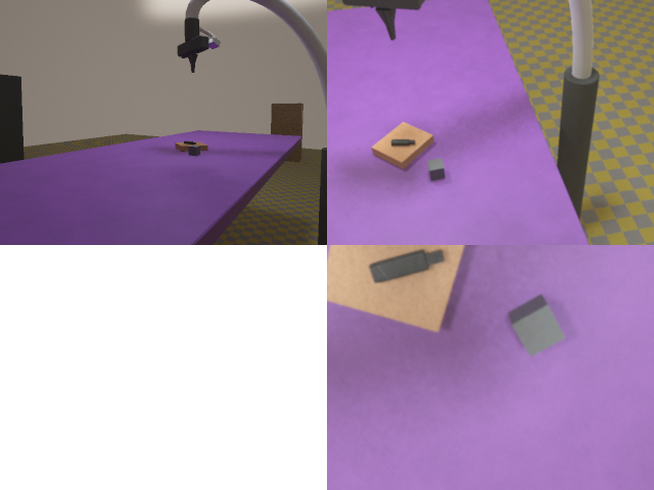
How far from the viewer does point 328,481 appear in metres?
0.455

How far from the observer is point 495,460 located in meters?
0.458

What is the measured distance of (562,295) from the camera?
1.317 ft

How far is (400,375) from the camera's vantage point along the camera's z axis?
419 millimetres

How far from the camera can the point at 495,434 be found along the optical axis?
447 mm

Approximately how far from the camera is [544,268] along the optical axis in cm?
39.2

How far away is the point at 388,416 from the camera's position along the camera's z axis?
1.420ft

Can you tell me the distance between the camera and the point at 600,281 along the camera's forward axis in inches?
15.71

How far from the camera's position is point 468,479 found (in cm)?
46.5
